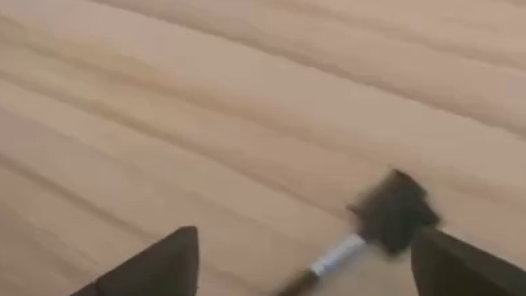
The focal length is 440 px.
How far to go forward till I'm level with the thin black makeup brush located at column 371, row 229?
4.4 cm.
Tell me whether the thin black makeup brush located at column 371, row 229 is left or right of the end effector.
Right.
